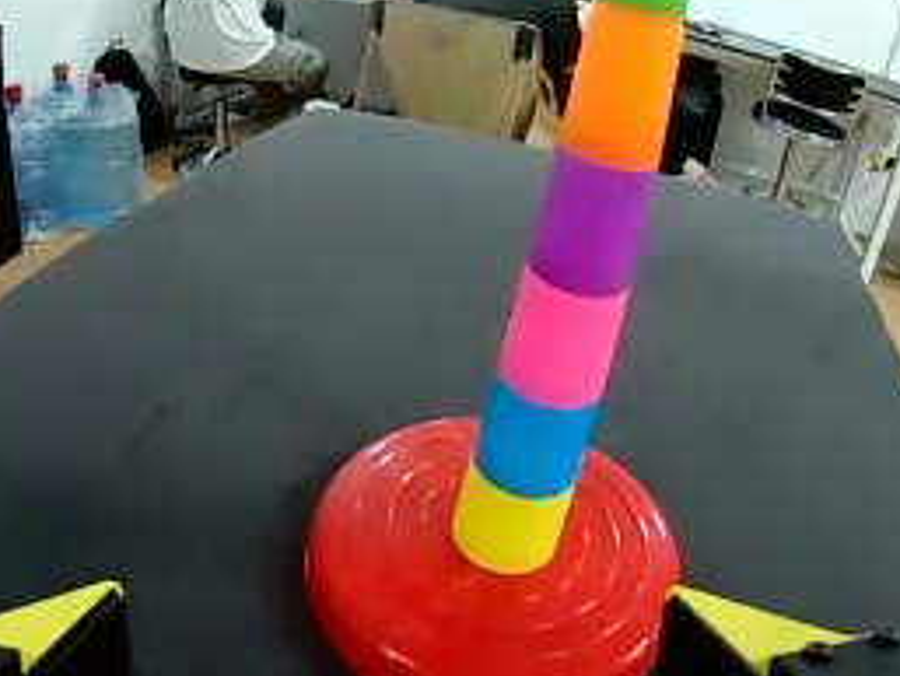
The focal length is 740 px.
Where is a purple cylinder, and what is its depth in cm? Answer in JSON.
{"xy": [593, 204], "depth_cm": 21.6}
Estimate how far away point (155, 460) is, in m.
0.37
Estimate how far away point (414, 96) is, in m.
1.96
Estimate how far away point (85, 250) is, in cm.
55.8
